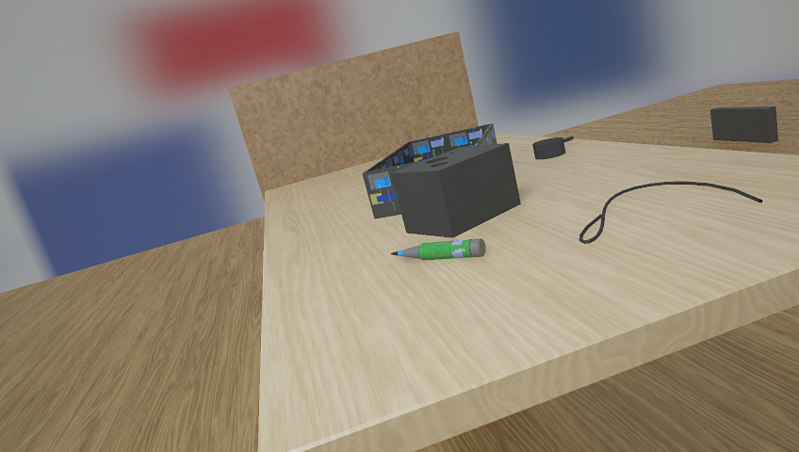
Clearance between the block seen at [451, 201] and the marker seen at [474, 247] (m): 0.054
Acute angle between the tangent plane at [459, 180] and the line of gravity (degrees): 0
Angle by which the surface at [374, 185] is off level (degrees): 90
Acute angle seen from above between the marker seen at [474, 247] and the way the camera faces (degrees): 58
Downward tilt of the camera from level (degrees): 14
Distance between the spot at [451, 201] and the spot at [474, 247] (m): 0.099
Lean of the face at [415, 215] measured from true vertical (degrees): 0
